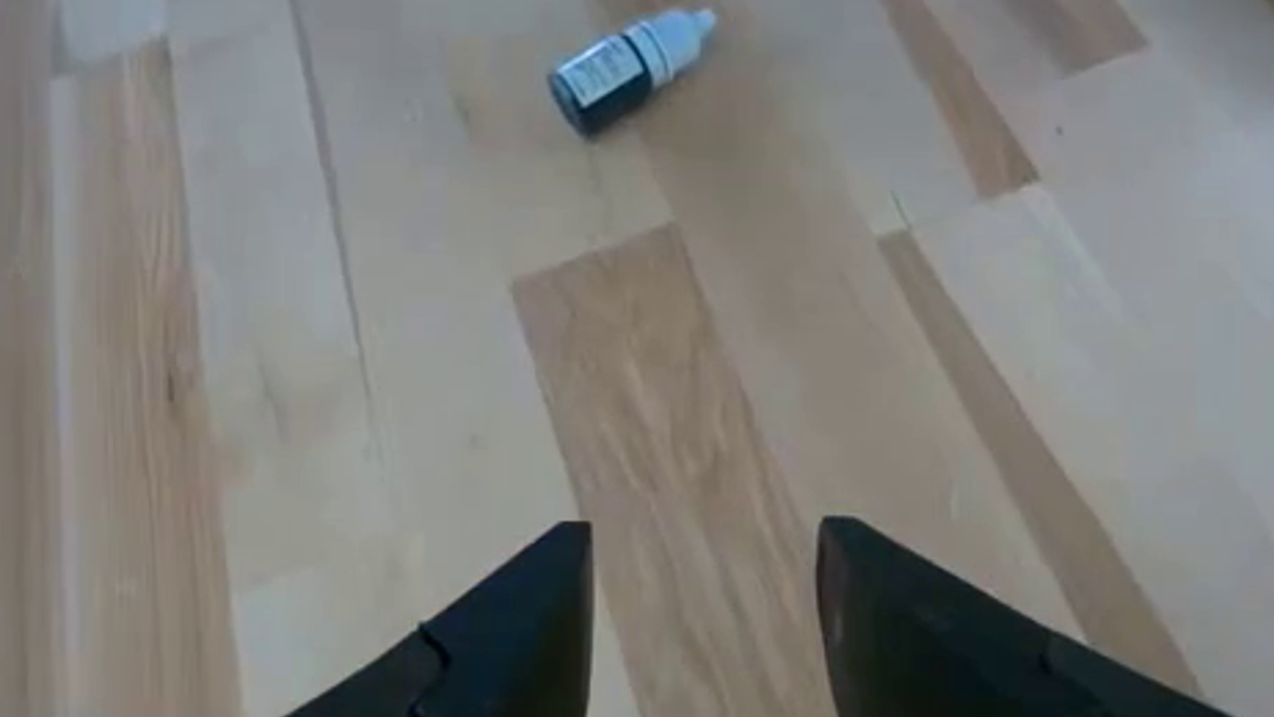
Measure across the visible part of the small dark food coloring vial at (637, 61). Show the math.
Real size ≈ 5.0 cm
Endpoints: (563, 109), (712, 14)
Size in the image = √((712 − 563)² + (109 − 14)²) = 177 px
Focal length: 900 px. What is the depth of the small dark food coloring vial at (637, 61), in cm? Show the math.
Depth = focal length × real size / size in the image = 900 × 5.0 / 177 = 25.4 cm
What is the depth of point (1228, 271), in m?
0.20
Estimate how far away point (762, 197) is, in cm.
23.3
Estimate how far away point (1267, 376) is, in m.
0.19
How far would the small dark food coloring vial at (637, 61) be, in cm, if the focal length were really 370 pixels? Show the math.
Depth = focal length × real size / size in the image = 370 × 5.0 / 177 = 10.5 cm
